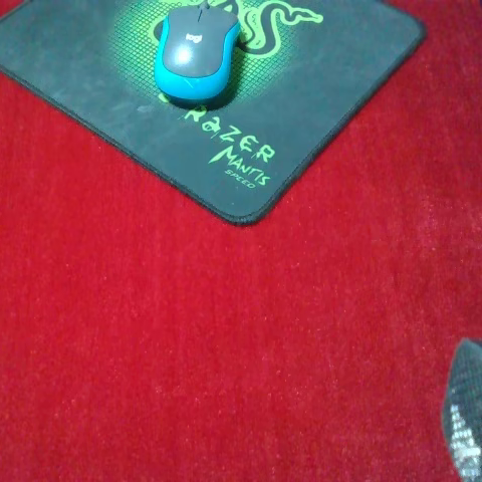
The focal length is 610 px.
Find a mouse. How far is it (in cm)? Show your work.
Position in the image: (193, 64)
Opposite edges: (159, 43), (231, 58)
Span in pixels = √((231 - 159)² + (58 - 43)²) = 74 px
True span ≈ 5.2 cm
Distance from the camera = focal length · true span / span in pixels = 610 · 5.2 / 74 = 42.9 cm
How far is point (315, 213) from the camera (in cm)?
40.1
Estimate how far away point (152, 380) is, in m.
0.348
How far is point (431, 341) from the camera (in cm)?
35.7
